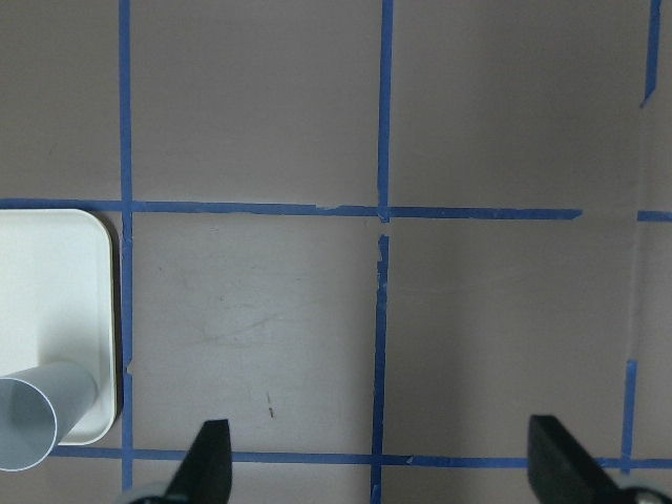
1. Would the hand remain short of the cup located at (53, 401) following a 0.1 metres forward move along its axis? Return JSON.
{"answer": true}
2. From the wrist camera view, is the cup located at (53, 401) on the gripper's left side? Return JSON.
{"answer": true}
